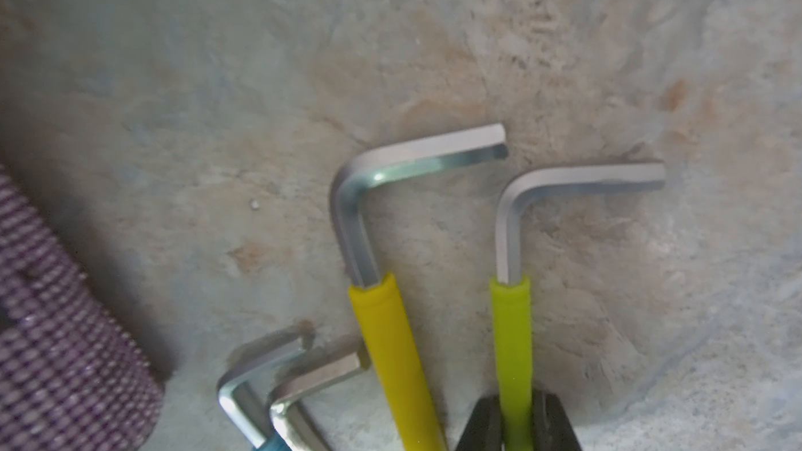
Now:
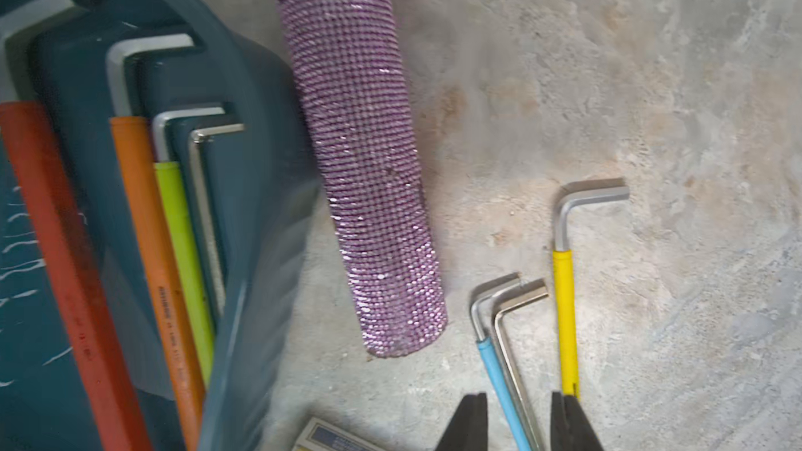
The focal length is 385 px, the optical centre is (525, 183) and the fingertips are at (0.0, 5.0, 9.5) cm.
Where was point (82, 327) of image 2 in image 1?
out of view
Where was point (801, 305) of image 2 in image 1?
out of view
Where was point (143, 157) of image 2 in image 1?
out of view
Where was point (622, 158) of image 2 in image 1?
[489, 49]
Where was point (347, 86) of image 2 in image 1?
out of view
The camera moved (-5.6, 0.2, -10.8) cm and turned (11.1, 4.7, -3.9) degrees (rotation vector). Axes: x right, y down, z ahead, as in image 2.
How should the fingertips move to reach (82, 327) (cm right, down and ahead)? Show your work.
In image 1: out of view, so can't triangulate
Depth ≈ 16.2 cm
Right of the camera ≈ -18.8 cm
Down from the camera ≈ 5.7 cm
From the fingertips = (right, down, depth) - fingertips = (-18.8, 5.7, 16.2) - (0.0, 5.0, 9.5) = (-18.8, 0.7, 6.7) cm
Between the fingers? no
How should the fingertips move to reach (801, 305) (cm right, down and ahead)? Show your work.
In image 1: out of view, so can't triangulate
Depth ≈ 19.1 cm
Right of the camera ≈ 13.8 cm
Down from the camera ≈ 5.7 cm
From the fingertips = (right, down, depth) - fingertips = (13.8, 5.7, 19.1) - (0.0, 5.0, 9.5) = (13.8, 0.7, 9.6) cm
Between the fingers? no
